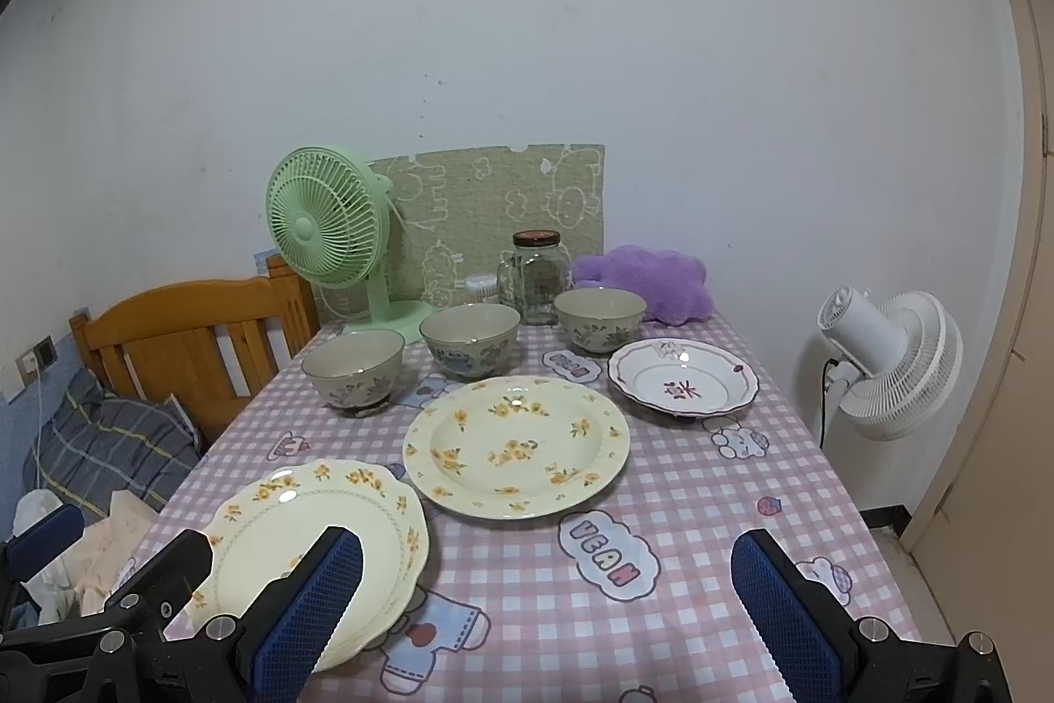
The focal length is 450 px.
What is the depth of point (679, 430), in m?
0.45
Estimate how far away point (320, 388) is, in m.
0.44
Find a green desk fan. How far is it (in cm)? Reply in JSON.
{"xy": [329, 209], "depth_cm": 48.4}
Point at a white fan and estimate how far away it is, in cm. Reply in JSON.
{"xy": [898, 370], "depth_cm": 56.9}
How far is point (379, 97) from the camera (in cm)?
58.3
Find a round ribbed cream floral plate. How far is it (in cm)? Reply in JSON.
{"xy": [506, 446], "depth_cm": 43.2}
